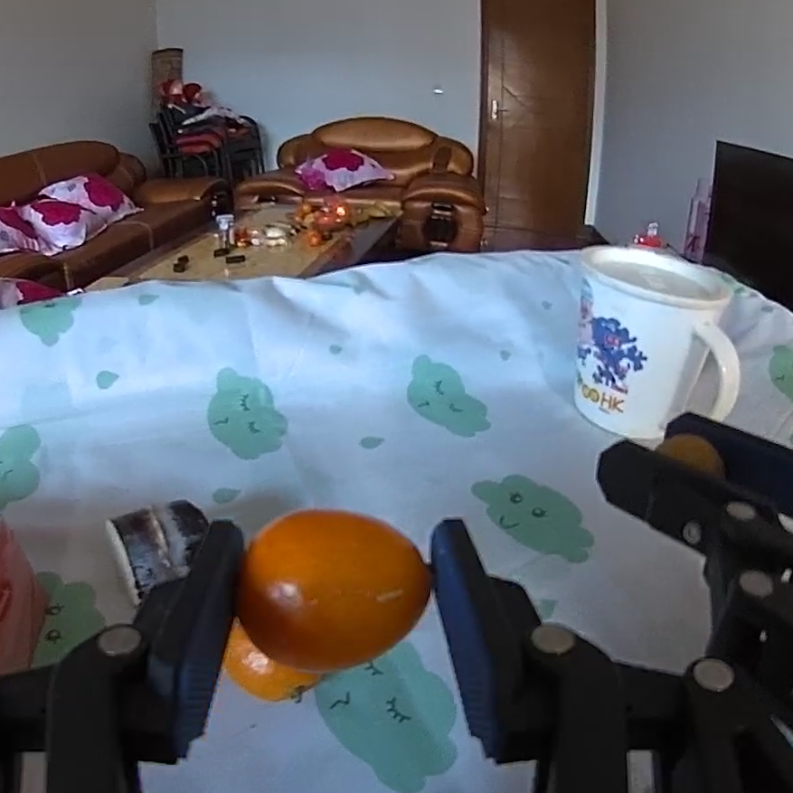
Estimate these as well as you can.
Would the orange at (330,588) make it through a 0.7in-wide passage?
no
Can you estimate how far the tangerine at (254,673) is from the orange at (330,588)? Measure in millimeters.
81mm
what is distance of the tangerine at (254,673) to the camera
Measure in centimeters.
15.8cm
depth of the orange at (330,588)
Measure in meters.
0.101m
